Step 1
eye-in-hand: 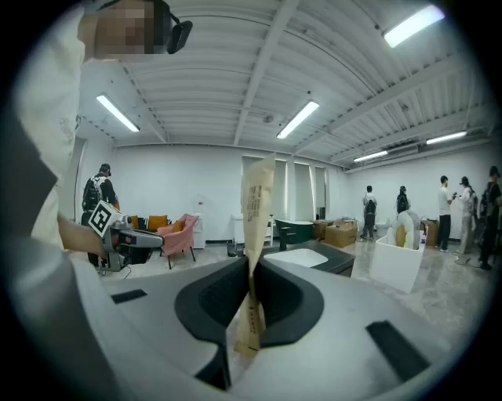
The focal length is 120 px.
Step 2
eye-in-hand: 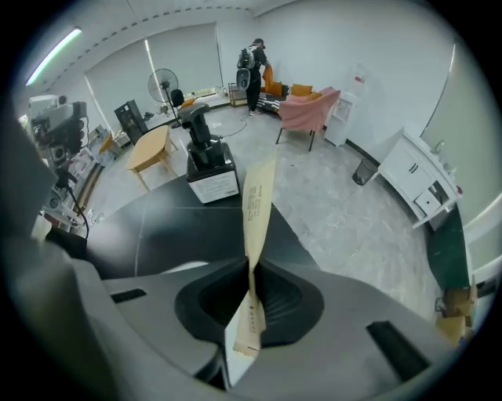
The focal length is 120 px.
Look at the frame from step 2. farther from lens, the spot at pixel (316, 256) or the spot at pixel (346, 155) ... spot at pixel (346, 155)
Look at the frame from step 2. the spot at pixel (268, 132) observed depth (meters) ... 1.9
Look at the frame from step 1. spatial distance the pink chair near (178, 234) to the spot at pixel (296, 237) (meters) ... 2.9
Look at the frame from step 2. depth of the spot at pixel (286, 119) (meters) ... 1.4
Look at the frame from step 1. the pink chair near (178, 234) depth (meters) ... 1.8
